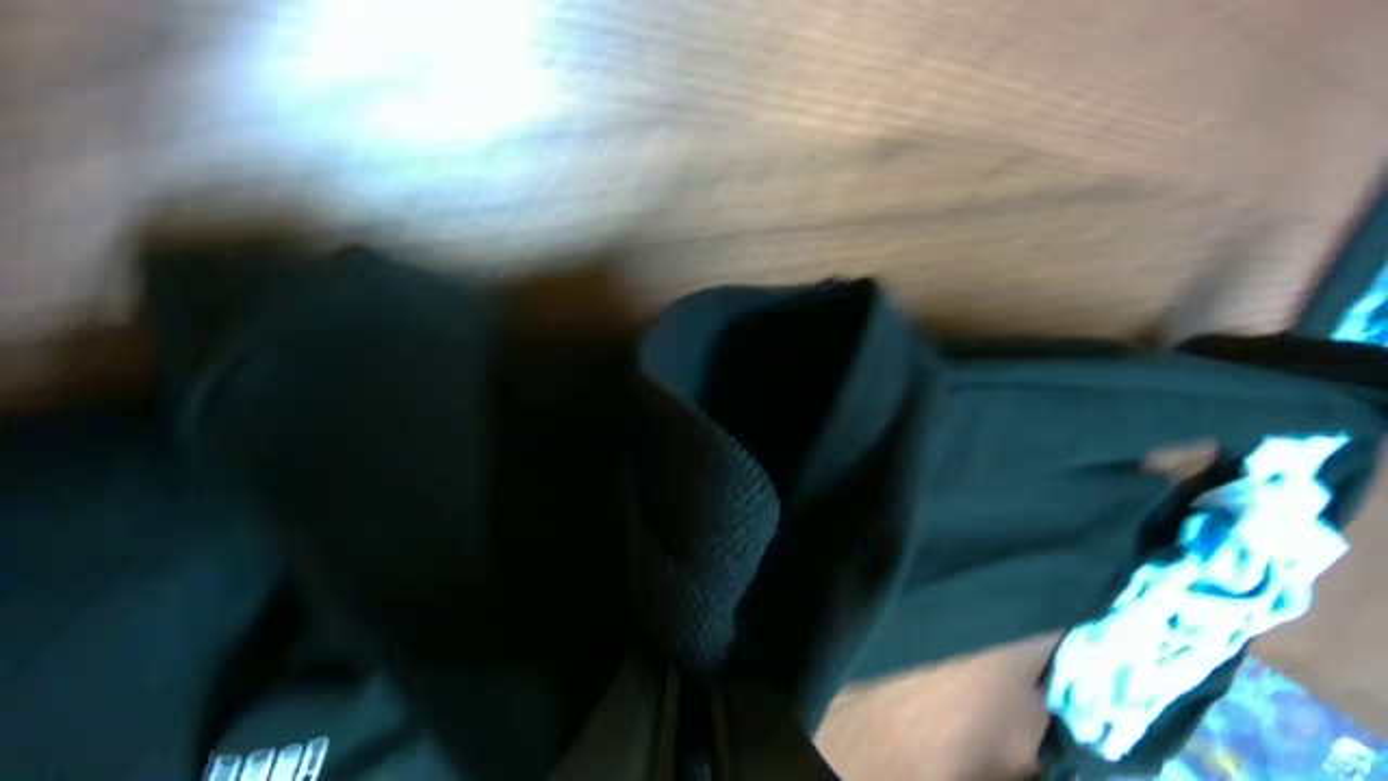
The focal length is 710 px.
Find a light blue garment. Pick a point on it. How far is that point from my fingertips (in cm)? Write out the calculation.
Where the fingertips would meet: at (688, 642), depth ≈ 9.5 cm
Light blue garment: at (1198, 604), depth ≈ 57.6 cm
Ahead = object depth - fingertip depth = 57.6 - 9.5 = 48.1 cm
Right of the fingertips ≈ 41.6 cm
Down from the fingertips ≈ 14.1 cm
Distance = sqrt(ahead^2 + right^2 + down^2) = sqrt(48.1^2 + 41.6^2 + 14.1^2) = 65.1 cm
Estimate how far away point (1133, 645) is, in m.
0.57
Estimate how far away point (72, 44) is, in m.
0.15
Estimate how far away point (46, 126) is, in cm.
14.9
